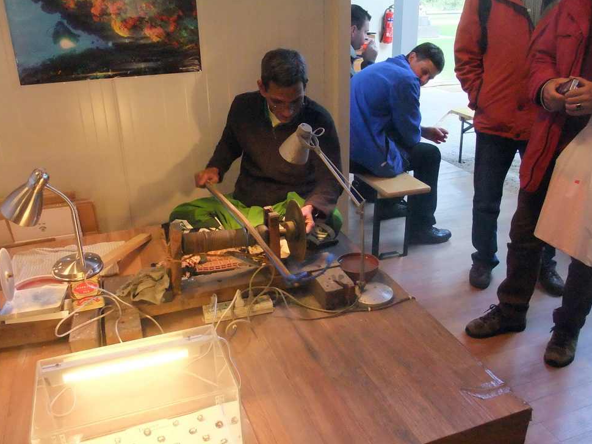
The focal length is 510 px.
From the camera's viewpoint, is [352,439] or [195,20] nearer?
[352,439]

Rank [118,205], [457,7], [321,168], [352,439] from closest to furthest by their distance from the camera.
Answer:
[352,439] < [321,168] < [118,205] < [457,7]

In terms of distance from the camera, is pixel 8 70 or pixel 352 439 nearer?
pixel 352 439

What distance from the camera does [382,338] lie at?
1.42m

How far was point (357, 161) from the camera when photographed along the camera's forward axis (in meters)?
2.99

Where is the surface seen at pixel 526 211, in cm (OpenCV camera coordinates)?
(87, -4, 192)

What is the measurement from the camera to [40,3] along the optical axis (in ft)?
6.74

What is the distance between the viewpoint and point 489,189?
2397mm

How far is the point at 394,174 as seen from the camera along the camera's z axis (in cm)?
295

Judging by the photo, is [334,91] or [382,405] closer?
[382,405]

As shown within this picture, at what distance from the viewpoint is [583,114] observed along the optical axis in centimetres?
159

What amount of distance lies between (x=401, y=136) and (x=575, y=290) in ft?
4.73

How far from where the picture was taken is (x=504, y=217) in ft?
11.4

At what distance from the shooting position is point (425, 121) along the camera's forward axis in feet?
19.9

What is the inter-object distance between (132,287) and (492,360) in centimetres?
148

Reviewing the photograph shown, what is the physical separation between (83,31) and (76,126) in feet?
1.35

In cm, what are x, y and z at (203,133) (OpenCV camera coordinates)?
(-45, -43, 248)

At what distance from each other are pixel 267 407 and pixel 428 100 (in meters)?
6.56

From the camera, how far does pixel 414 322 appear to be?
1.47 metres

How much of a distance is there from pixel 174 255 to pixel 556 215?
50.0 inches

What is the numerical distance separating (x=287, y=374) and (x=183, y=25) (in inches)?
65.7

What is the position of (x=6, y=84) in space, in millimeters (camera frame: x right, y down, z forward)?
(-1214, -577, 2129)

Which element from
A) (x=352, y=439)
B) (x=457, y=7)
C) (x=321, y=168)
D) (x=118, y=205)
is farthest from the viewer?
(x=457, y=7)
